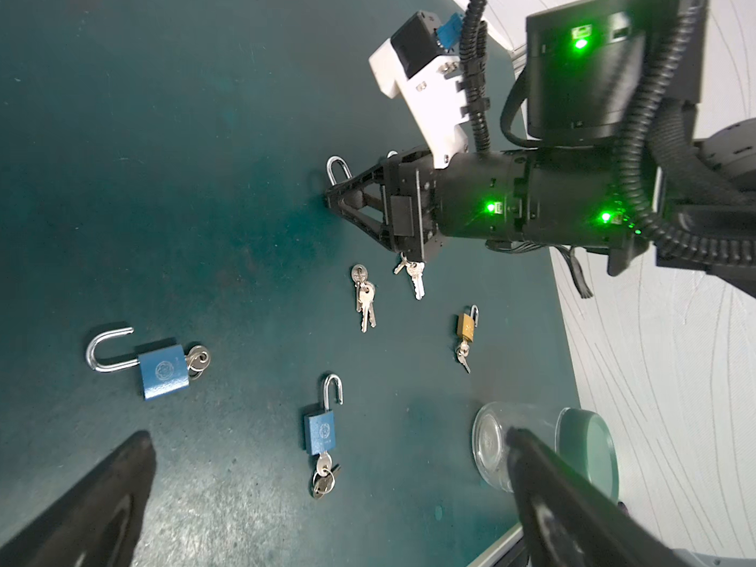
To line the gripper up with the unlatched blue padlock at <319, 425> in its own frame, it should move 0.4 cm left and 14.0 cm down.
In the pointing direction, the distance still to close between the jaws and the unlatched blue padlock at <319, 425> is 12.2 cm.
